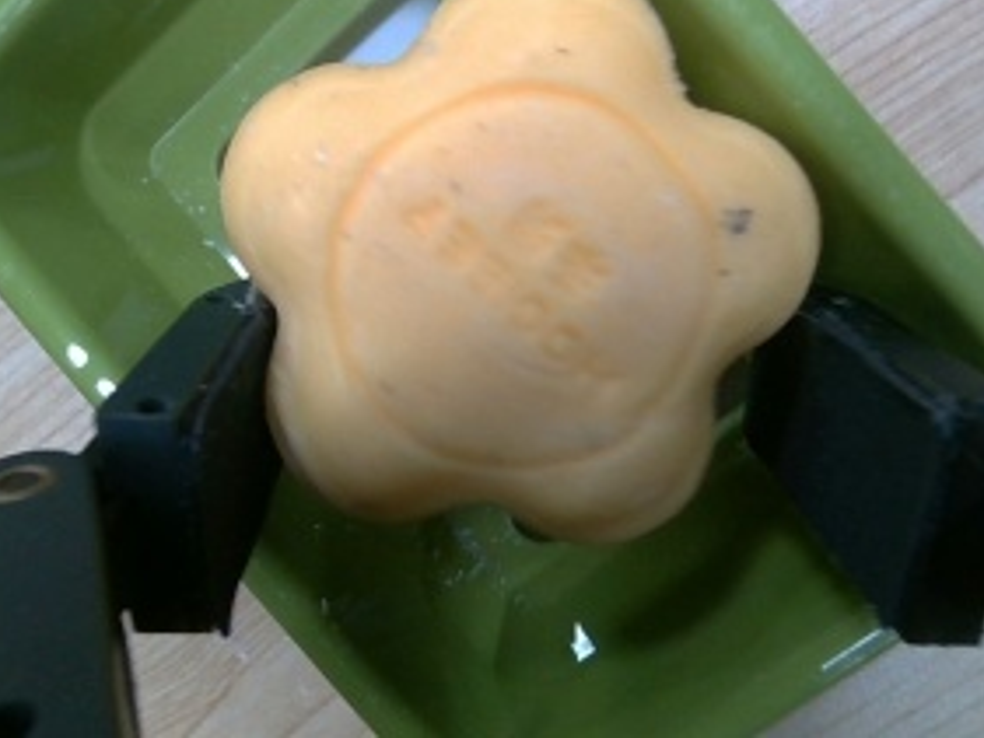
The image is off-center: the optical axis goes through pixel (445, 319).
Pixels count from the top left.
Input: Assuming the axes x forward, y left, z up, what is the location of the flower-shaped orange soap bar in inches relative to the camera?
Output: (2.5, -0.3, 0.3)
